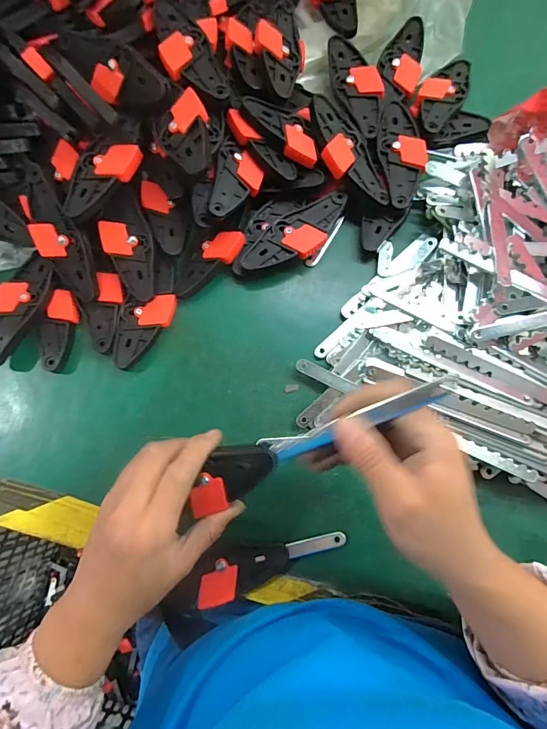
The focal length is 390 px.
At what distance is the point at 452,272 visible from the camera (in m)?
0.380

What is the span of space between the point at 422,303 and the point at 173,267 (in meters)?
0.253

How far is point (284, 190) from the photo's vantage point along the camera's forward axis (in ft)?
1.307

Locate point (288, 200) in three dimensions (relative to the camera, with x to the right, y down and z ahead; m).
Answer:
(0.015, -0.170, 0.402)

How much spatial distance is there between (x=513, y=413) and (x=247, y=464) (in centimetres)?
24.0

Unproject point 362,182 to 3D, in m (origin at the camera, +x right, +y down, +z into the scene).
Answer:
(0.087, -0.178, 0.380)

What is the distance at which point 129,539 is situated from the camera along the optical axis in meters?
0.253

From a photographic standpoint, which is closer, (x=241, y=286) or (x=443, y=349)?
(x=443, y=349)

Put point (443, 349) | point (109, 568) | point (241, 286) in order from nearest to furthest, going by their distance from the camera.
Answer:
point (109, 568)
point (443, 349)
point (241, 286)

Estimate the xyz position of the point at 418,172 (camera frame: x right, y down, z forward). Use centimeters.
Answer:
(14.1, -18.7, 37.9)

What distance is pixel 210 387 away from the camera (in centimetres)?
37.6

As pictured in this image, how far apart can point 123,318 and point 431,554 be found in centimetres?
32.4

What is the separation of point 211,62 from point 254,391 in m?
0.307

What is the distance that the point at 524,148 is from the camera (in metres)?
0.357

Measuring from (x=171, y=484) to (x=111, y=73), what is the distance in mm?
352

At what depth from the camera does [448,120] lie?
41.5 centimetres

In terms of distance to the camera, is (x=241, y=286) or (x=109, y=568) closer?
(x=109, y=568)

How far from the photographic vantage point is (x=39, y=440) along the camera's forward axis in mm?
371

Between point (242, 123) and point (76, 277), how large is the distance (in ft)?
0.711

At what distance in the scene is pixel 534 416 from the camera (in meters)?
0.341

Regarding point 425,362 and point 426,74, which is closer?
point 425,362

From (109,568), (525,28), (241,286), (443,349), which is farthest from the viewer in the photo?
(525,28)

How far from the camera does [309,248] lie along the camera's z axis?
38.2 cm
